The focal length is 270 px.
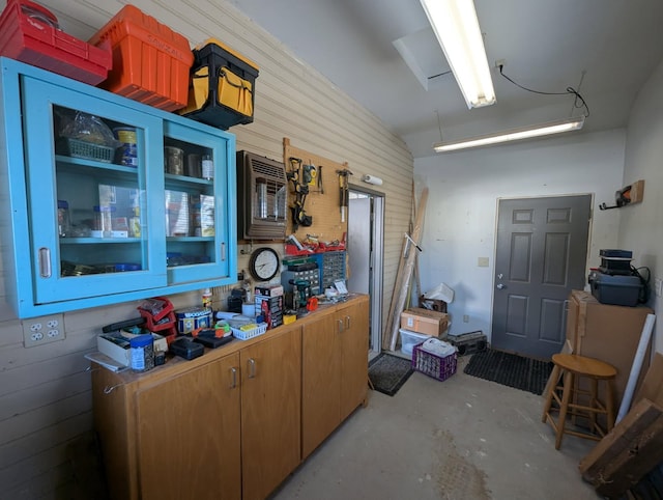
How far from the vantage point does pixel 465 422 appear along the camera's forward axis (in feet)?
7.90

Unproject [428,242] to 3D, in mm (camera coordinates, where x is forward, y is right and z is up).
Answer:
(4406, 1555, 125)

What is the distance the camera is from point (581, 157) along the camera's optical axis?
3.38 meters

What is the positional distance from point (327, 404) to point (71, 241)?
6.09ft

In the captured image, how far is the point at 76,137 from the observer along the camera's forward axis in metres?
1.04

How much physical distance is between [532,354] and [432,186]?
274 centimetres

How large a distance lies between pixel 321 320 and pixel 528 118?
132 inches

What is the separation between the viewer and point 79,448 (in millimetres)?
1224

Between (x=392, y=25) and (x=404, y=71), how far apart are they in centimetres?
60

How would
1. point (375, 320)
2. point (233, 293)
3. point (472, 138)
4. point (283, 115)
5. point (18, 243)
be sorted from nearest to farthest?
1. point (18, 243)
2. point (233, 293)
3. point (283, 115)
4. point (472, 138)
5. point (375, 320)

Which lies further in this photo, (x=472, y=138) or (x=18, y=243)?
(x=472, y=138)

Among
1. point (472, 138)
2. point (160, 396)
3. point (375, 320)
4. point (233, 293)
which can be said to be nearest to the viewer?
point (160, 396)

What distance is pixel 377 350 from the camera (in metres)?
3.77

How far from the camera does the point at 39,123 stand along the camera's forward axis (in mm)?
887

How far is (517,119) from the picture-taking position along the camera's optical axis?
3.22m

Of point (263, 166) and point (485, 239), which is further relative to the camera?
point (485, 239)

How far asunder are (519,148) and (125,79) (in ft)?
14.2

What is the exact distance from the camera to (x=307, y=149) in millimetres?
2404

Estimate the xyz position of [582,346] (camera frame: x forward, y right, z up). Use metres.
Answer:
(2.37, 2.17, -0.84)

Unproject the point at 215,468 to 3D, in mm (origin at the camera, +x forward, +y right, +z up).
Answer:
(1319, -555, -1048)

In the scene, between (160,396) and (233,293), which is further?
(233,293)

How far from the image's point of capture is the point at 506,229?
3830 mm

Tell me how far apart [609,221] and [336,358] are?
3.67 meters
